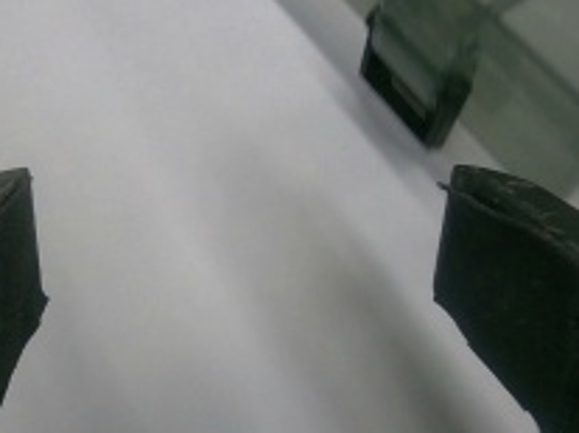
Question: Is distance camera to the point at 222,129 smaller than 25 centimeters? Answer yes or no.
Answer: yes

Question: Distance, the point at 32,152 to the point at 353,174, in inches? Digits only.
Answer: 3.5

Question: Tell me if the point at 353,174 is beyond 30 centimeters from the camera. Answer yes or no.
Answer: no

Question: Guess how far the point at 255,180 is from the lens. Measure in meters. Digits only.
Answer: 0.153

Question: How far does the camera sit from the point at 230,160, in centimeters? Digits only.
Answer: 15.5

